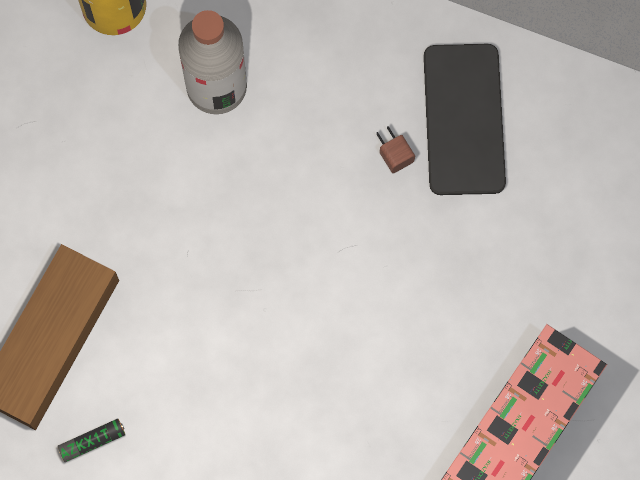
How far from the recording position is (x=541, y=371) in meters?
1.73

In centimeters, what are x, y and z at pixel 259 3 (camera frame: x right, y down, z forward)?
(-6.4, -24.8, 189.9)

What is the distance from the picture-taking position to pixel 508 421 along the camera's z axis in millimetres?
1714

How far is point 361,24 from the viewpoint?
6.214ft

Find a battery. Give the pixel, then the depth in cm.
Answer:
[91, 440], 176.3 cm

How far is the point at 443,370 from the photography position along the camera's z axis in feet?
5.91

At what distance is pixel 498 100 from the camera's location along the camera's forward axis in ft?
6.12

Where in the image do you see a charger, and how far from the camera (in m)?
(396,152), 1.831 m

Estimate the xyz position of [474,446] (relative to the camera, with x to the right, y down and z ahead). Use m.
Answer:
(0.146, 0.195, 1.707)

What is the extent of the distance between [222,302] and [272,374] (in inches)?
3.51

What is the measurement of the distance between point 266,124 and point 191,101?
8.1cm

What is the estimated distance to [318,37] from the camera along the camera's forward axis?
1890mm

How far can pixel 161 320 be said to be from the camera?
1.81 m

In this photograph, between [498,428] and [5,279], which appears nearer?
[498,428]

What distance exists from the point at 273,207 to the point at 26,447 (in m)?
0.34

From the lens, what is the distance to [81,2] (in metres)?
1.83

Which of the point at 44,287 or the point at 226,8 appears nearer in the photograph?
the point at 44,287

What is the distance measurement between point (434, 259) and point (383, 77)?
201mm
